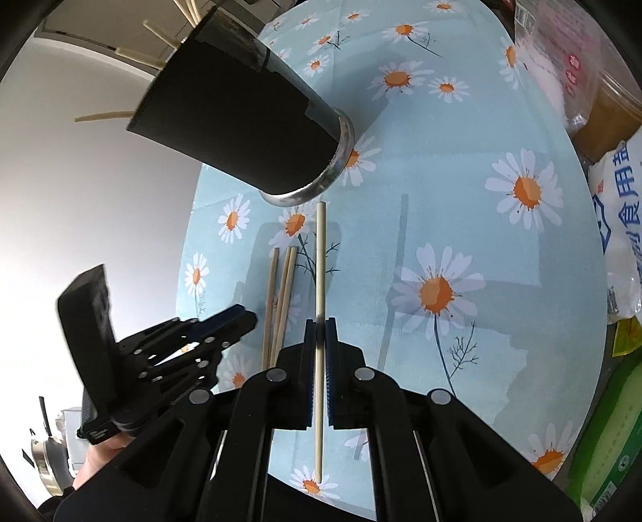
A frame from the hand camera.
- Tell me if the spot at pixel (155, 165) is nearer to the camera than 200 cm.
- yes
- How far does the spot at pixel (355, 250) lie from the point of view of this shot?
- 18.3 cm, roughly.
- Along the viewing direction, how far away is the spot at pixel (515, 213)?
- Approximately 11.9 cm.
- camera to the spot at pixel (367, 420) distance pls
- 6.6 cm from the camera.
- The spot at pixel (336, 161) closer than 13 cm to the lens?
- no
- What depth would a depth sensor at the camera report for the spot at pixel (446, 319)?
- Somewhere near 13.9 cm.
- What's the range from the camera to the spot at pixel (443, 72)?
- The camera is 15.3 cm from the spot at pixel (443, 72).
